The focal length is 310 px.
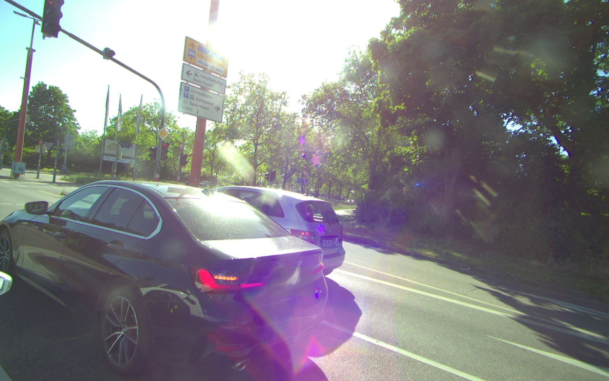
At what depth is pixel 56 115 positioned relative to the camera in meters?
52.8

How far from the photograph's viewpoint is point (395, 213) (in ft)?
50.3

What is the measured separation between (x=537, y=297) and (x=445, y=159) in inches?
284

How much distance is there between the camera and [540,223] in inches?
461

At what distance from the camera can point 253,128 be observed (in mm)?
33930

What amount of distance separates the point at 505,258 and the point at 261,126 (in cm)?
2645

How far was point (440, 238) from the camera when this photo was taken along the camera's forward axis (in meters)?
13.6

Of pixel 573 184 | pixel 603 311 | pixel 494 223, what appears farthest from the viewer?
pixel 573 184

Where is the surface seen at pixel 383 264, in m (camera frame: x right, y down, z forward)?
(2.19, 1.79, 8.85)

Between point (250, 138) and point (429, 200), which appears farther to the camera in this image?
point (250, 138)

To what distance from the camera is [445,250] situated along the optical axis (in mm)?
12204

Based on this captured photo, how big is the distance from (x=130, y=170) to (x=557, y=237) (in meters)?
76.5

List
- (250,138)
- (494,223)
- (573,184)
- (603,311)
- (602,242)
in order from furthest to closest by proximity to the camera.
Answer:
1. (250,138)
2. (573,184)
3. (494,223)
4. (602,242)
5. (603,311)

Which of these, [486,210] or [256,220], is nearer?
[256,220]

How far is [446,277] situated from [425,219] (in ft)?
24.0

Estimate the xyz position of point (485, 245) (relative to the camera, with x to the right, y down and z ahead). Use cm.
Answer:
(690, 172, 1201)

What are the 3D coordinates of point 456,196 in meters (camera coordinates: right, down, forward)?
(7.44, -0.14, 15.48)

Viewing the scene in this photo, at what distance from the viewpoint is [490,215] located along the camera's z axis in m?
13.1

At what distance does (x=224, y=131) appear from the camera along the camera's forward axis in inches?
1301

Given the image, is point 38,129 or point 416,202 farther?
point 38,129

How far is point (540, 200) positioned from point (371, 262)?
892cm

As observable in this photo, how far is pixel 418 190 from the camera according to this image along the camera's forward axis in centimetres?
1750

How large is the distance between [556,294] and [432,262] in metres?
3.40
